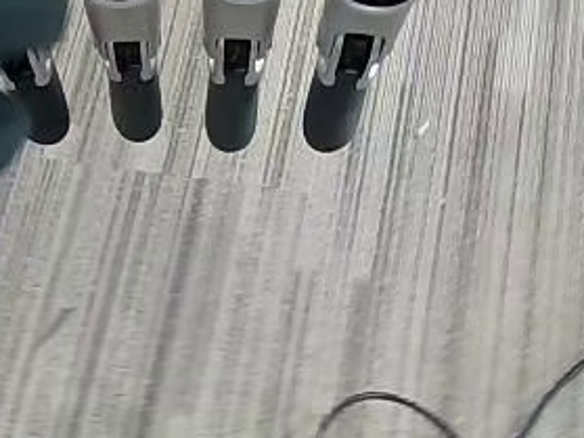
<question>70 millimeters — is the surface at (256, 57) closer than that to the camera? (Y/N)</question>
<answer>N.</answer>
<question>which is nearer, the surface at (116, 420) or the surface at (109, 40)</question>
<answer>The surface at (109, 40).</answer>
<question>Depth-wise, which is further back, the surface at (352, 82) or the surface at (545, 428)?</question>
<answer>The surface at (545, 428).</answer>
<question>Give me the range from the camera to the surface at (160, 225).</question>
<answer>645 millimeters.</answer>
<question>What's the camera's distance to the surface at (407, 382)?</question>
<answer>598 millimeters.</answer>
